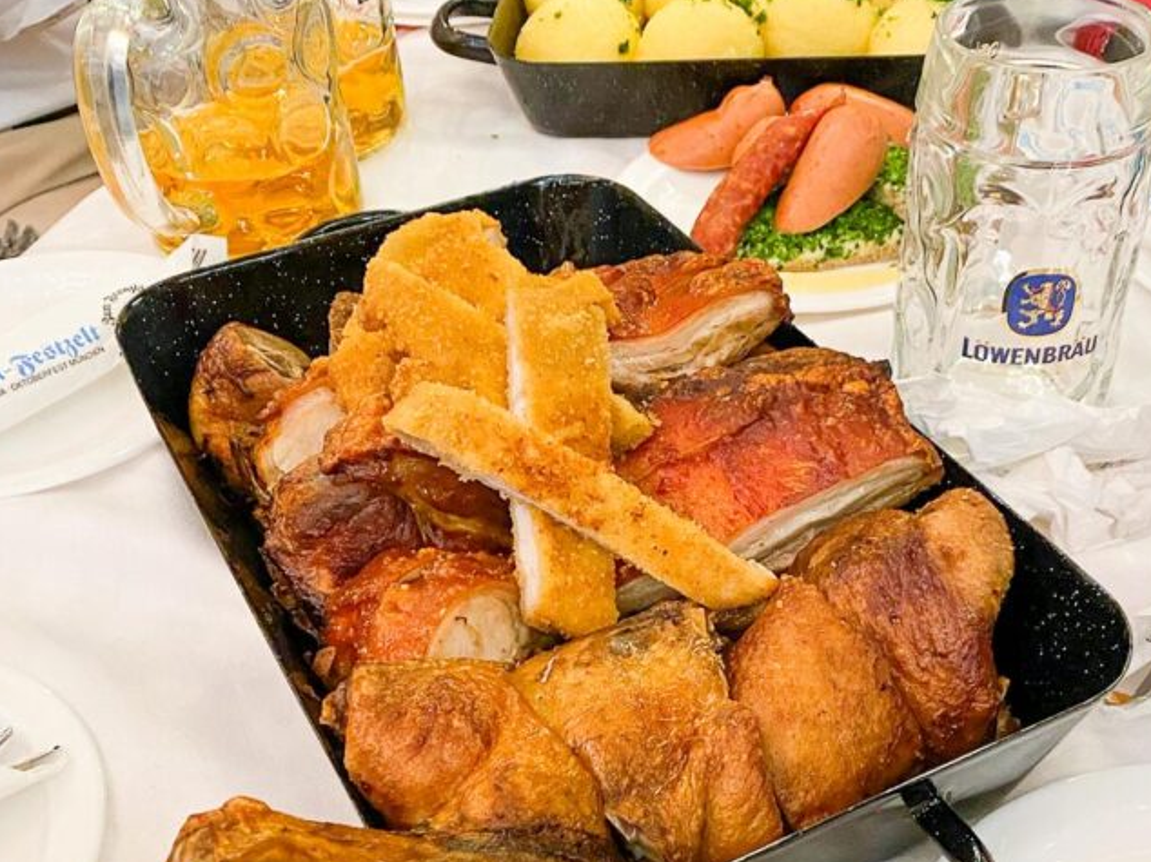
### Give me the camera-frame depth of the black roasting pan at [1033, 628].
~63.3 cm.

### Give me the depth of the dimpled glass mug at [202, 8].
~84.0 cm.

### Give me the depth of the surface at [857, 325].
~85.4 cm.

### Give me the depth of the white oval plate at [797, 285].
~85.7 cm.

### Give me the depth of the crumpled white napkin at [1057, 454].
~73.4 cm.

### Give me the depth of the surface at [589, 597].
~63.4 cm.

